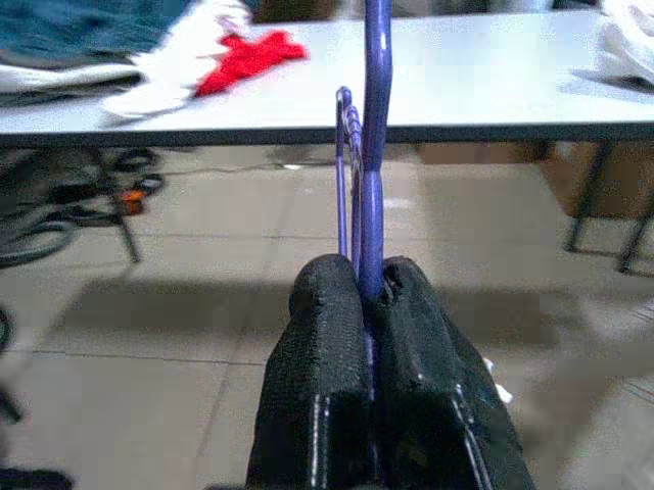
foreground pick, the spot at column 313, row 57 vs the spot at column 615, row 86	the spot at column 615, row 86
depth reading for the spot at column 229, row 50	0.56 metres
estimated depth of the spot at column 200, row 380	0.97 metres
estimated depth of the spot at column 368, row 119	0.07 metres
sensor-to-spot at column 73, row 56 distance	0.49 metres
